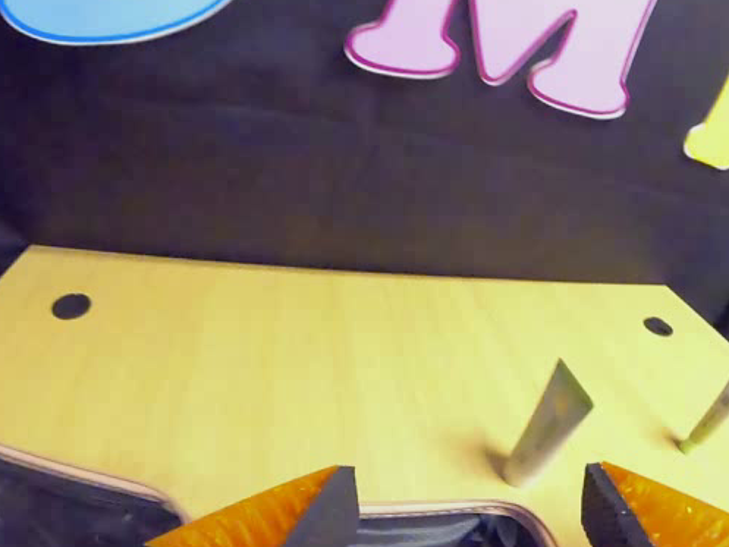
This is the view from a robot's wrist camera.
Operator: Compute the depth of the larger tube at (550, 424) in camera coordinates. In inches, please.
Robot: 13.7 in
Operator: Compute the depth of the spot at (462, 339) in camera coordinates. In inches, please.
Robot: 23.2 in
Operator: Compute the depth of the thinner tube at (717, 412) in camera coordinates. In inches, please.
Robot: 15.1 in
